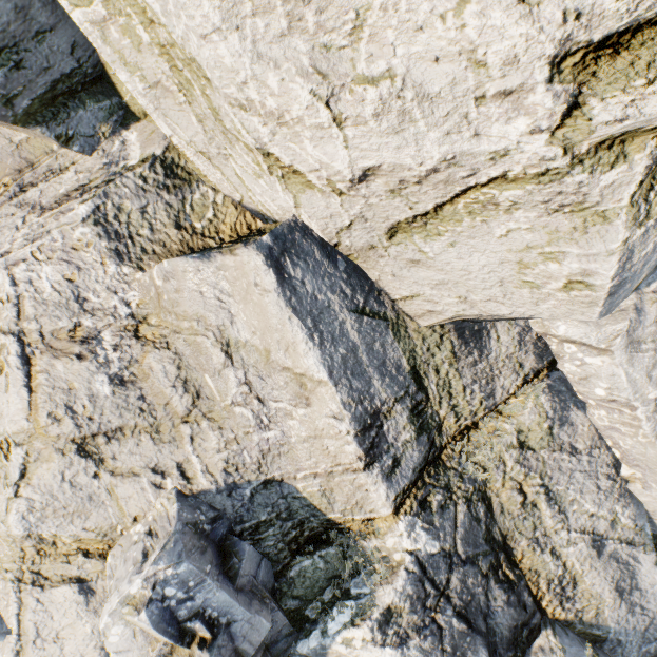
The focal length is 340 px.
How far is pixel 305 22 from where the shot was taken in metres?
3.31

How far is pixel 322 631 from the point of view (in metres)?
6.37

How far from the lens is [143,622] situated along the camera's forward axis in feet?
16.2

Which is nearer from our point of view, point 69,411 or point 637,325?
point 637,325

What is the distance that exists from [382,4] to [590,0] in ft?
5.51

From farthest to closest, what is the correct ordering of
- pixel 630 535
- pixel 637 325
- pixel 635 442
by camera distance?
pixel 630 535 → pixel 635 442 → pixel 637 325

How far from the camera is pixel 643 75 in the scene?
2.90 meters

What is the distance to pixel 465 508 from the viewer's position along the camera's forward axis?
667 cm

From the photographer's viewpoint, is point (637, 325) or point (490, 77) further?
point (637, 325)

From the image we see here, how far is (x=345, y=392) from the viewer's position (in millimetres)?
5719

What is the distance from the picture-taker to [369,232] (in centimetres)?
527

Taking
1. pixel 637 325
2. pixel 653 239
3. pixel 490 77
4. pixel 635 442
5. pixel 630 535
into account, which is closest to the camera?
pixel 490 77

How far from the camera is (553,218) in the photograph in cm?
409

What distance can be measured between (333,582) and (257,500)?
2.18 metres

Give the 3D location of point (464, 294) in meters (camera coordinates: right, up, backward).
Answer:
(2.18, 0.54, -5.42)

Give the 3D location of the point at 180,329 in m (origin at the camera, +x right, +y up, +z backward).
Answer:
(-2.61, -0.02, -5.94)

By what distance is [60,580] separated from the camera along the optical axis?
257 inches

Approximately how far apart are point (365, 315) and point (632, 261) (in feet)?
11.8

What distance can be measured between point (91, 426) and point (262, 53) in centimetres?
657

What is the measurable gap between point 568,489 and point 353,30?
8.79m

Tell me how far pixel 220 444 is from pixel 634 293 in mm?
7647

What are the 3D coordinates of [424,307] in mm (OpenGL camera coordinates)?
(1687, 373, -5949)

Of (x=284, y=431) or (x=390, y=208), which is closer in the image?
(x=390, y=208)
